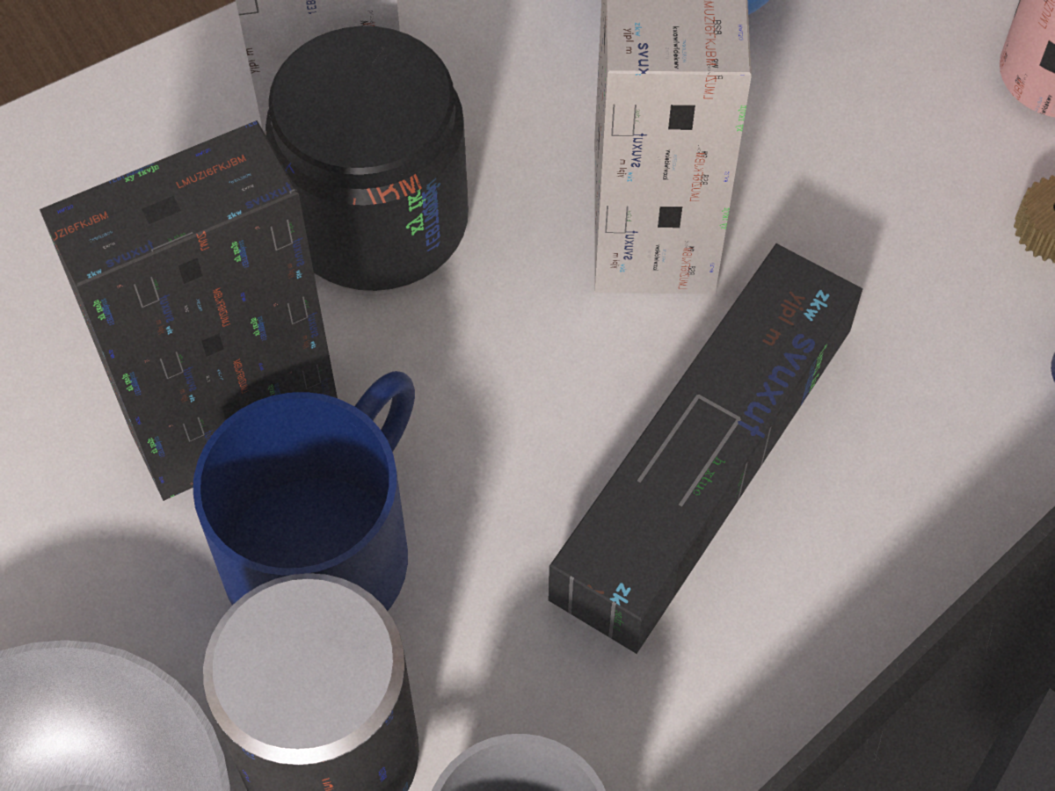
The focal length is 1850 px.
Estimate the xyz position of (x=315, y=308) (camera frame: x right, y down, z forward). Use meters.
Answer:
(-0.087, -0.036, 0.761)

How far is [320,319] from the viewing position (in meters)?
0.770

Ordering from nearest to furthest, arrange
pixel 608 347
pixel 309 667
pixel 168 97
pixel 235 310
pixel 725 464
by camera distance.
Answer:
pixel 309 667 < pixel 235 310 < pixel 725 464 < pixel 608 347 < pixel 168 97

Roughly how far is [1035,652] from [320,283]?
0.368 metres

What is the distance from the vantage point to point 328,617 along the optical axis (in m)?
0.686

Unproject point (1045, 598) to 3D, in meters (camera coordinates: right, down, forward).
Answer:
(0.225, 0.088, 0.805)

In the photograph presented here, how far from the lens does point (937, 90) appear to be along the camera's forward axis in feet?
3.088

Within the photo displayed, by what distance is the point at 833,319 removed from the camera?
830 millimetres

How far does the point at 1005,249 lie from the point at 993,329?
0.152 feet

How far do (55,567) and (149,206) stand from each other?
0.673 feet

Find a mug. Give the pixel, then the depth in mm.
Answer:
(308, 490), 829 mm

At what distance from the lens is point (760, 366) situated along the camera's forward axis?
0.819m

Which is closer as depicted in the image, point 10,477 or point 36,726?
point 36,726

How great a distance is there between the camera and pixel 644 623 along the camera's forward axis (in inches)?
30.42

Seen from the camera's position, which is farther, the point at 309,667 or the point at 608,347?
the point at 608,347

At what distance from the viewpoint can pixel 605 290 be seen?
881 millimetres

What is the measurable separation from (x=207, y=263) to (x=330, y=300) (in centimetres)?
18.5

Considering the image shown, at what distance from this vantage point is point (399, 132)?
2.655 ft
